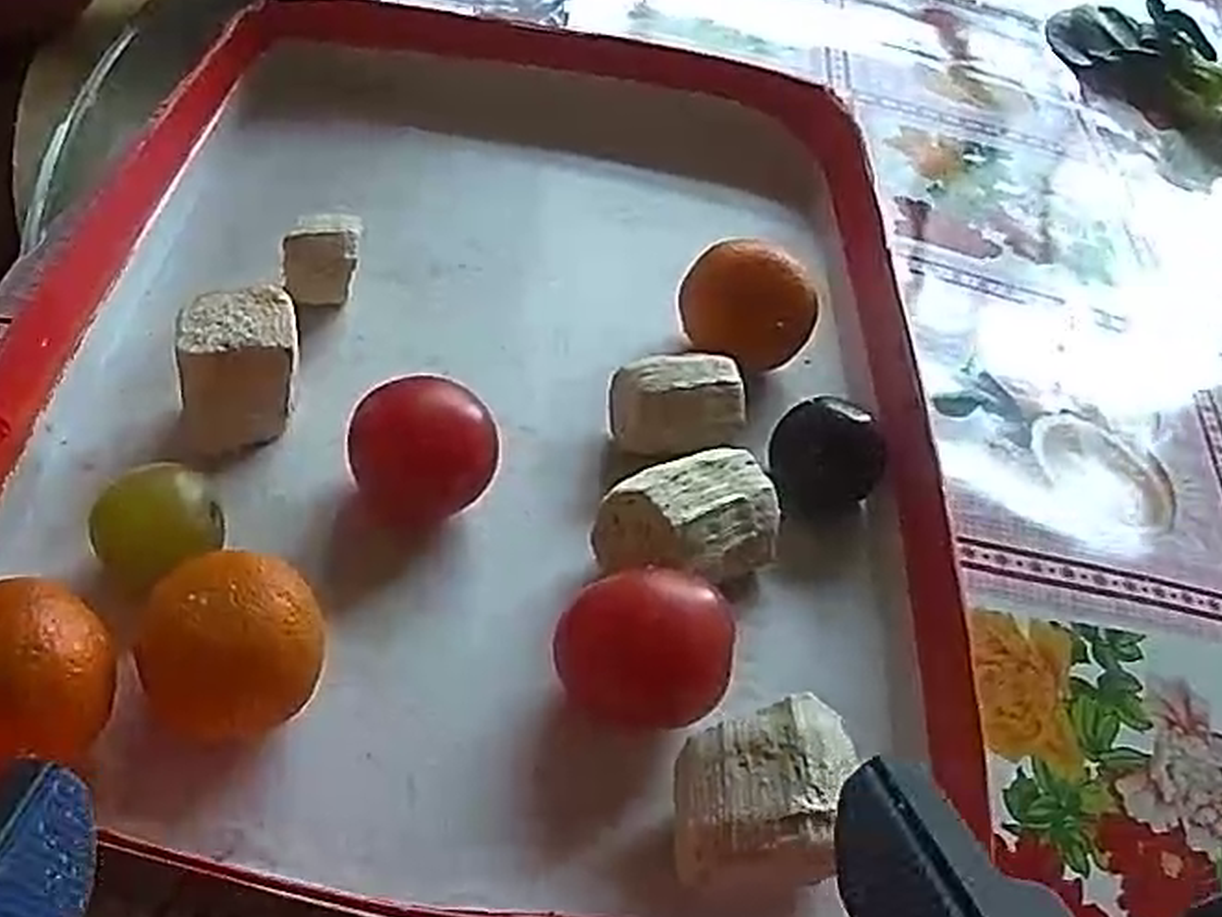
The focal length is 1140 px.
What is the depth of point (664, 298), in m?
0.32
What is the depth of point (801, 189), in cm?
36.0
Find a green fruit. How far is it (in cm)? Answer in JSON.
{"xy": [152, 524], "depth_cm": 21.8}
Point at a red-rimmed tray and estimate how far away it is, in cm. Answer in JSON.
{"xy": [501, 37], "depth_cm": 37.1}
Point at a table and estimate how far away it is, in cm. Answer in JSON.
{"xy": [1165, 437], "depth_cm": 30.0}
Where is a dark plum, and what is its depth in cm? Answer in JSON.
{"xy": [827, 452], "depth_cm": 25.3}
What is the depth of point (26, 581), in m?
0.20
